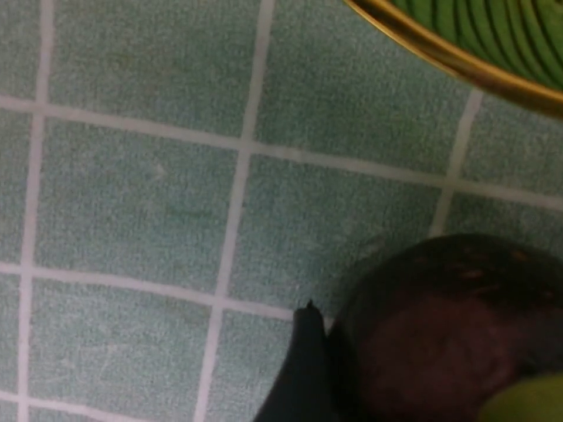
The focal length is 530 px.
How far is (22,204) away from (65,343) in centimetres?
3.9

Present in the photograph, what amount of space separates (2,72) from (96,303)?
0.062 m

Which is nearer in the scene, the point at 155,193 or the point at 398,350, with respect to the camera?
the point at 398,350

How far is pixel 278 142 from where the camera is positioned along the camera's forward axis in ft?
0.418

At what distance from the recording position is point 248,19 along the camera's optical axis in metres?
0.121

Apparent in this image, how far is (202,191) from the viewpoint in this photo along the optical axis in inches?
5.14

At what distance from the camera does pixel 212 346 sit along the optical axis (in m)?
0.140

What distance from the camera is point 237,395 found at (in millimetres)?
143

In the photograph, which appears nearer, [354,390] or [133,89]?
[354,390]

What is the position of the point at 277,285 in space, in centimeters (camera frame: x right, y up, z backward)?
(-0.1, -1.9, -13.6)

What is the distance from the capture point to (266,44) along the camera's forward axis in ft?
0.402

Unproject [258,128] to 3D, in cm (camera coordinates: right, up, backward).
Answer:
(-0.6, 2.0, -12.7)

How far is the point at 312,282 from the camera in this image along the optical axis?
13.5 cm

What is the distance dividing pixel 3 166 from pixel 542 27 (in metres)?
0.122

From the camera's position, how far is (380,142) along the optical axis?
0.416 feet

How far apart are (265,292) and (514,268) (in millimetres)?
60

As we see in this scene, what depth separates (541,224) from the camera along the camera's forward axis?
13.0 cm

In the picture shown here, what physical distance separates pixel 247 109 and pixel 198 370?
71 millimetres

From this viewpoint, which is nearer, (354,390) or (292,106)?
(354,390)

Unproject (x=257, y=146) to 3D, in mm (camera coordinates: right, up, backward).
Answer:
(-6, 15, -128)

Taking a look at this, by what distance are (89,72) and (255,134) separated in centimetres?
4.2
